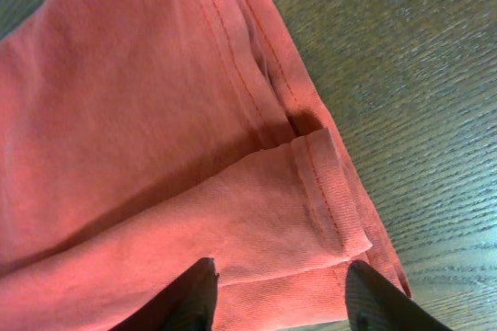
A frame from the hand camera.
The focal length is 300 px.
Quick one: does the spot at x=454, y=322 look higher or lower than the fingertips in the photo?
In the photo, the spot at x=454, y=322 appears lower than the fingertips.
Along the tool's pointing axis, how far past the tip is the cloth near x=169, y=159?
2.4 inches or so.
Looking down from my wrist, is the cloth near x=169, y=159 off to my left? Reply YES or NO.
YES
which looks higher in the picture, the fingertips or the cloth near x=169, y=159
The cloth near x=169, y=159 is higher in the picture.
